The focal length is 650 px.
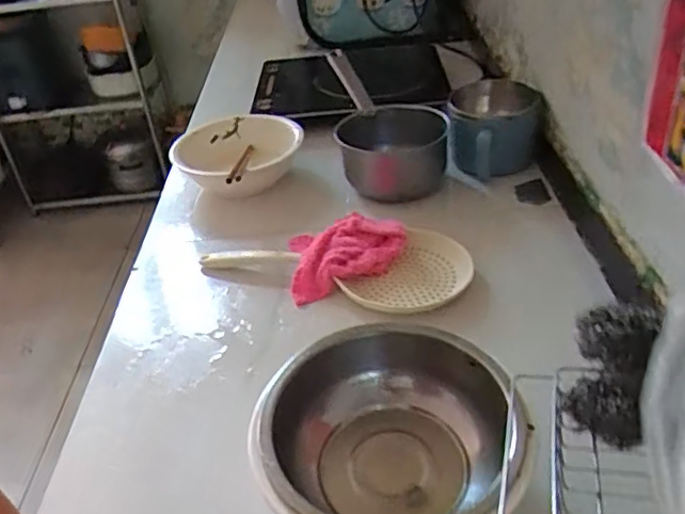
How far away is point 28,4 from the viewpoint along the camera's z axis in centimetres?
249.4

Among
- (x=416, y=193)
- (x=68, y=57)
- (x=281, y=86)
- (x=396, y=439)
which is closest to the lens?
(x=396, y=439)

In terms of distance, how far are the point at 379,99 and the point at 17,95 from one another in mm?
1955

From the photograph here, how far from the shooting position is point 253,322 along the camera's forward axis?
0.774 m

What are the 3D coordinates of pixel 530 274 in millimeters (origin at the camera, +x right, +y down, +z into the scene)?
(247, 23, 851)

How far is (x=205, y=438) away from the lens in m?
0.669

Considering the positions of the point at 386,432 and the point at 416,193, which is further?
the point at 416,193

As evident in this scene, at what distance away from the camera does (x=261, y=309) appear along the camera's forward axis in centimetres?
78.9

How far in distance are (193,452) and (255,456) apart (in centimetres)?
17.5

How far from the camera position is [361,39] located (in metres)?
1.585

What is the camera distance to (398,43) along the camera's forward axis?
153.8 cm

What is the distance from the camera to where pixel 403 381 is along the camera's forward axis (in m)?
0.592

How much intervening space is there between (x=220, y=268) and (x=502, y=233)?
0.399 meters

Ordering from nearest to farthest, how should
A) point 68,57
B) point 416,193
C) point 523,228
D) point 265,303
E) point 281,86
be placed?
point 265,303, point 523,228, point 416,193, point 281,86, point 68,57

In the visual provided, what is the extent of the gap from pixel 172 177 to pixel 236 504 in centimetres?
58.0

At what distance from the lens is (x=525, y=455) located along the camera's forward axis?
0.491 m

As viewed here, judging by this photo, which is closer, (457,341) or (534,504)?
(534,504)

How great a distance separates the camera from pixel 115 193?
8.693 feet

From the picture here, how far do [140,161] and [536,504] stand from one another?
2427mm

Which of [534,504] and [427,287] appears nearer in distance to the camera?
[534,504]

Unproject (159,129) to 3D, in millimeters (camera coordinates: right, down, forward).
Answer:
(-772, -538, 2738)

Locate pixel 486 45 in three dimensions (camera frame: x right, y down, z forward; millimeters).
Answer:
(277, -409, 1255)

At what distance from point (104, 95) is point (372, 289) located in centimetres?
204.4
